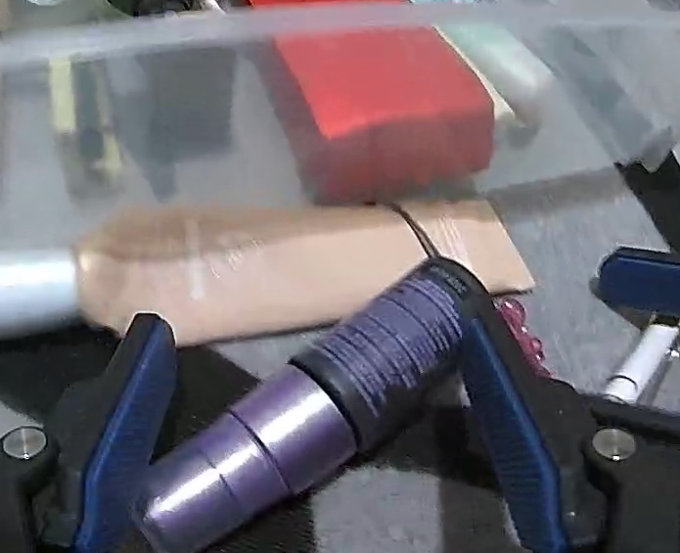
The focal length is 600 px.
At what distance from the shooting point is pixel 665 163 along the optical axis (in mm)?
219

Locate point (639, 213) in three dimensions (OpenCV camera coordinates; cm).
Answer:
(10.9, -1.9, 19.8)

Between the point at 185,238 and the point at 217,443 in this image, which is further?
the point at 185,238

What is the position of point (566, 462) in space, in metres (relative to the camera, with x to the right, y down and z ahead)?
(0.031, 0.027, 0.076)

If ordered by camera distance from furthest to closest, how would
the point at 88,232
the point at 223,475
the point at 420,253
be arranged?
1. the point at 420,253
2. the point at 88,232
3. the point at 223,475

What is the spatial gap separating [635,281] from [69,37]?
0.157 m

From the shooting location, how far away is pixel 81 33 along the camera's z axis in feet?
0.287

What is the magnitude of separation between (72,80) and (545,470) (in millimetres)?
96

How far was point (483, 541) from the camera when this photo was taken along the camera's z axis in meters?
0.127

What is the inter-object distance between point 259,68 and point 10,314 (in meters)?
0.074

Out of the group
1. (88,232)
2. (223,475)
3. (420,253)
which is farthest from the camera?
(420,253)

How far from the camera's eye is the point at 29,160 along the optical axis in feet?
0.343

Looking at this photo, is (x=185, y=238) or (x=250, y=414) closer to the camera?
(x=250, y=414)

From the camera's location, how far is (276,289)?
0.144m

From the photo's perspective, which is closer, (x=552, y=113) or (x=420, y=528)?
(x=420, y=528)

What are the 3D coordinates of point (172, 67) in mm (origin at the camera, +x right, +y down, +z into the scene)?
(-29, -36, 97)

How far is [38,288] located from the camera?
117 mm

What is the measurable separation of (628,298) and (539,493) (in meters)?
0.109

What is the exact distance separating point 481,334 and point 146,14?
13.1 centimetres

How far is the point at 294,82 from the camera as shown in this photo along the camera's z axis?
0.366 ft

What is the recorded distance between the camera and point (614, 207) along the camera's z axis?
0.646 ft

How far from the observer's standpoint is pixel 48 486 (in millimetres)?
72
